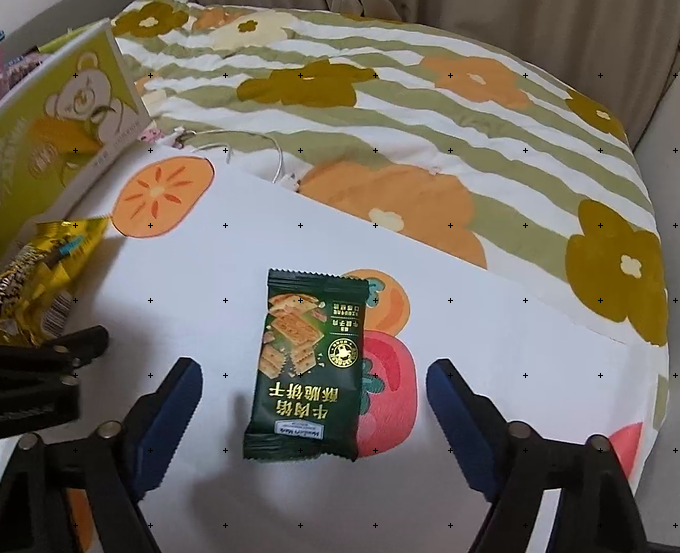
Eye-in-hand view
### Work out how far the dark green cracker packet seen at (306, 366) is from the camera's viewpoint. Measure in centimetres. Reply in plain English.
I'd say 13.5 cm.

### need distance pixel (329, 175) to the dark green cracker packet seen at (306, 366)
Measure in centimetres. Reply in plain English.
About 35.3 cm.

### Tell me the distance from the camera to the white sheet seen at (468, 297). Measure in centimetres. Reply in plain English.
It's roughly 16.0 cm from the lens.

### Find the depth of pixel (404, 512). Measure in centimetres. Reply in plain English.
Estimated at 11.2 cm.

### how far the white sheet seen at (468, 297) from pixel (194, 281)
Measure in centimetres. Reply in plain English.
About 14.8 cm apart.

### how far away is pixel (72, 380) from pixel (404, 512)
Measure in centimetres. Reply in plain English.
Roughly 14.9 cm in a straight line.

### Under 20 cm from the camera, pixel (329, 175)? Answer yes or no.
no

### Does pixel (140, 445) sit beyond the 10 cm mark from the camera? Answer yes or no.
no

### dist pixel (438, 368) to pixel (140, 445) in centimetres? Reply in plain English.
It's about 9.6 cm.

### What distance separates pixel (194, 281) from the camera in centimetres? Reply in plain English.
That's 16.4 cm.

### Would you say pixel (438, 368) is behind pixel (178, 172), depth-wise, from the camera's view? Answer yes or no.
no

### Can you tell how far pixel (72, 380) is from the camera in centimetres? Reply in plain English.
The depth is 8.5 cm.

